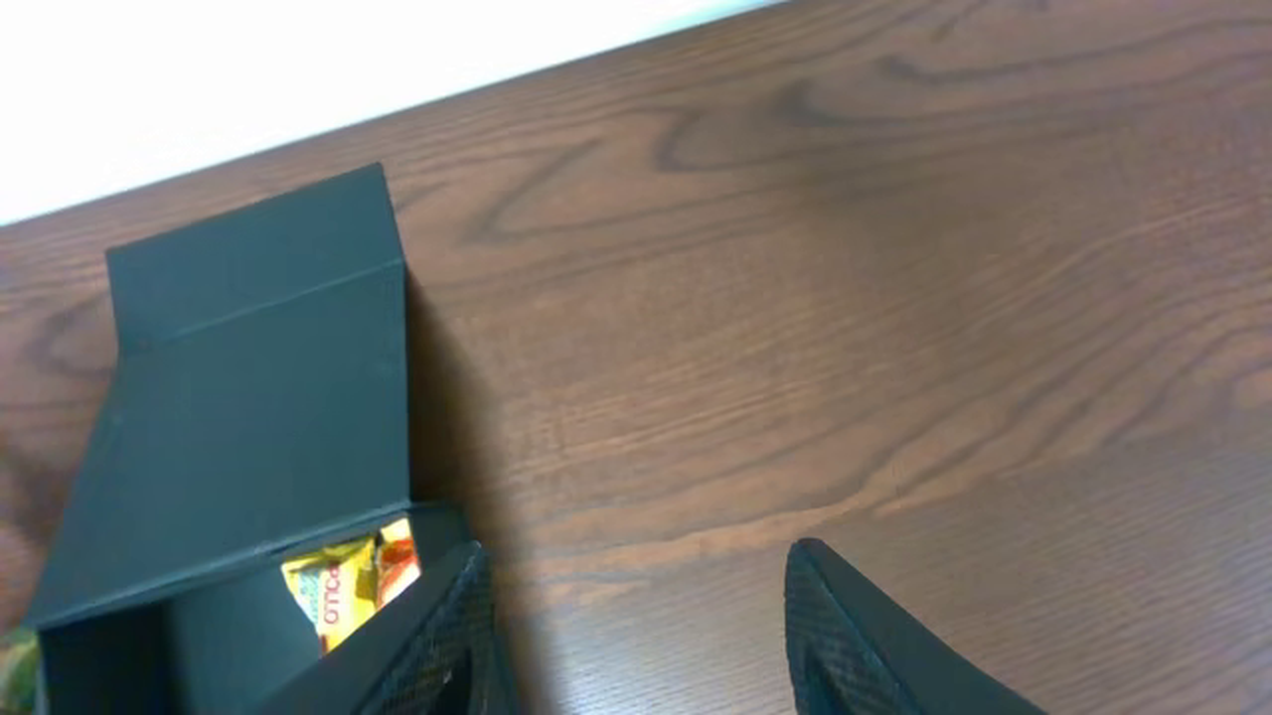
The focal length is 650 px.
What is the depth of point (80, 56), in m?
0.374
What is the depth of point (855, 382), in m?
0.399
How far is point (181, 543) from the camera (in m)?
0.325
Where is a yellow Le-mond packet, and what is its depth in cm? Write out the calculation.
Position in the image: (328, 574)
Endpoints: (303, 607), (374, 583)
Span in the image = √((374 − 303)² + (607 − 583)²) = 75 px
Actual span ≈ 4.0 cm
Distance from the camera = focal length × actual span / span in the image = 650 × 4.0 / 75 = 34.7 cm
